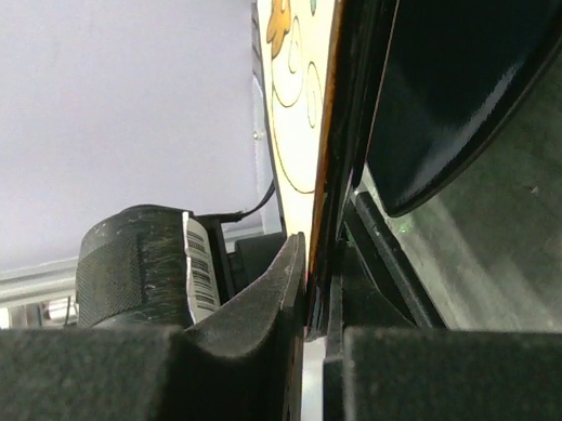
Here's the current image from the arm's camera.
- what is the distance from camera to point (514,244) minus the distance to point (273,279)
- Estimated 2.7 centimeters.
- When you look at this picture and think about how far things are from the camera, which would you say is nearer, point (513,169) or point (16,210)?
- Point (513,169) is nearer.
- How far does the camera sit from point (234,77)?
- About 49.9 centimeters.
